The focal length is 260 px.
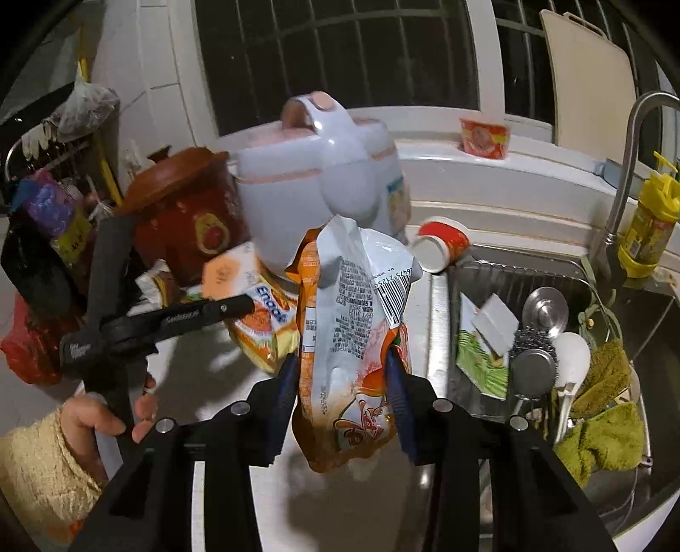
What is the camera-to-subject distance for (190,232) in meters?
0.335

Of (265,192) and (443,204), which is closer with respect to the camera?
(265,192)

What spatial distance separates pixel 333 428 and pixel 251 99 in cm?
66.0

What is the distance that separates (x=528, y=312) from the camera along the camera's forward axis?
30.7 centimetres

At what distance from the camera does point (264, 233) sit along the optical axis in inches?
10.65

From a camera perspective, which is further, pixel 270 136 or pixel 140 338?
pixel 270 136

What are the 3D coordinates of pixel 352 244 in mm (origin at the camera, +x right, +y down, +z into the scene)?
(5, -23, 118)

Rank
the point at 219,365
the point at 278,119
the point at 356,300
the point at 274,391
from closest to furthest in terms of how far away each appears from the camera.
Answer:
1. the point at 274,391
2. the point at 356,300
3. the point at 219,365
4. the point at 278,119

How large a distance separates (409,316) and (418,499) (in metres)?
0.194

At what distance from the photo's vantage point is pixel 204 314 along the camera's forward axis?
6.25 inches

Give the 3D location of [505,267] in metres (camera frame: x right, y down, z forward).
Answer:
(0.239, -0.040, 0.327)

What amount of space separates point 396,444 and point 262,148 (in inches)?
11.49

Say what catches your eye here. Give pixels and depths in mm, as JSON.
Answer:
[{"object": "sink", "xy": [442, 340], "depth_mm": 261}, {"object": "yellow wrapper", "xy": [264, 331], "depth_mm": 245}, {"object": "red paper cup", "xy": [442, 246], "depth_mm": 308}, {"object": "large white-and-orange snack bag", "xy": [349, 297], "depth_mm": 111}]

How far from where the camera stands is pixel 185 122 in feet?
1.547

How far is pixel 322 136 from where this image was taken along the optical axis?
200mm

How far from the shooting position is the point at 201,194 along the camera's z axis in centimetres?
32.9

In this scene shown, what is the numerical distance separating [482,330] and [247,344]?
10.17 inches

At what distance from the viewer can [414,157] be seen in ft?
1.214
